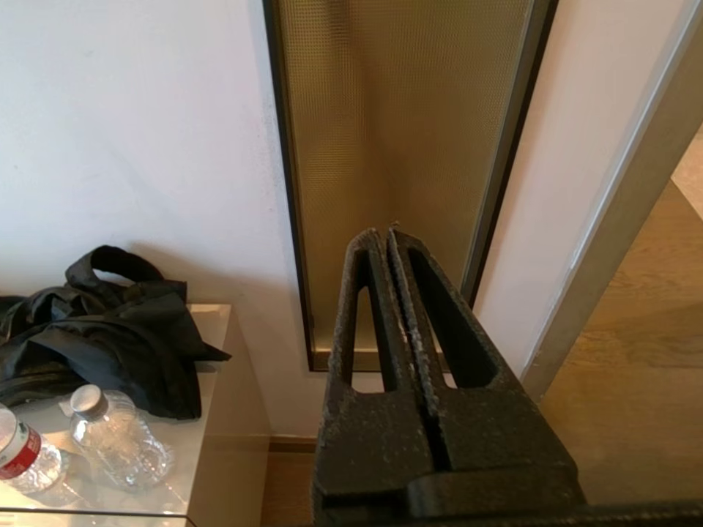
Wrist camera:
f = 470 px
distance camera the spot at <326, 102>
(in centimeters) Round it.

50 cm

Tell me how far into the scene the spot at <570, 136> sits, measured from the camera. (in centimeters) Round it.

51 cm

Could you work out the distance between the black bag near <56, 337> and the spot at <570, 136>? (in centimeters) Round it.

62 cm

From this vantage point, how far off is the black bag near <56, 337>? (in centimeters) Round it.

54 cm

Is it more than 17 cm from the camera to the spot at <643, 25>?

Yes

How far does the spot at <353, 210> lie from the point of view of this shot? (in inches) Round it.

24 in

